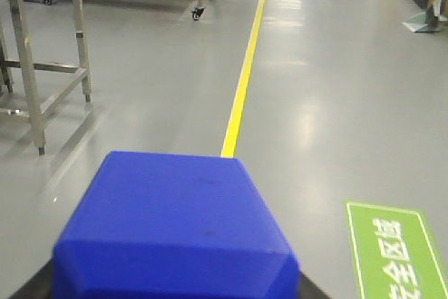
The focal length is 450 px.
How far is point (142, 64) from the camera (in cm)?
296.2
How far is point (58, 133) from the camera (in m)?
2.19
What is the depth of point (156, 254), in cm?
8.4
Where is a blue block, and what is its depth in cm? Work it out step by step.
Location: (173, 253)
Edge pixels: (54, 275), (298, 277)
Size in the image = √((298 − 54)² + (277 − 275)²) = 244 px
Real size ≈ 4.6 cm
Distance from the camera = focal length × real size ÷ size in the image = 450 × 4.6 ÷ 244 = 8.5 cm
